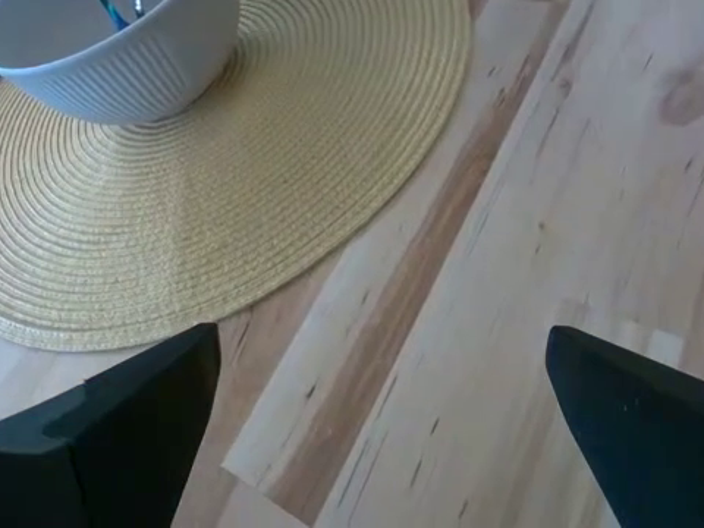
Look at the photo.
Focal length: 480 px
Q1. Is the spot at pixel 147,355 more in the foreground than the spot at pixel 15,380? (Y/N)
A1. Y

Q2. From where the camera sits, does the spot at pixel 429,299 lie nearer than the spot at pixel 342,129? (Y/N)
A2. Y

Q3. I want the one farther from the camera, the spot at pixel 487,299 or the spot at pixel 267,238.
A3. spot at pixel 267,238

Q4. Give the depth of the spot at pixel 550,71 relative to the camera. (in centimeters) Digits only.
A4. 25.0

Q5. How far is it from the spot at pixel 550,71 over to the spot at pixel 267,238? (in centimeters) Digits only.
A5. 17.3

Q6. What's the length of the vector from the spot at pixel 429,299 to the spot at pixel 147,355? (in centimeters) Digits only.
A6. 14.0

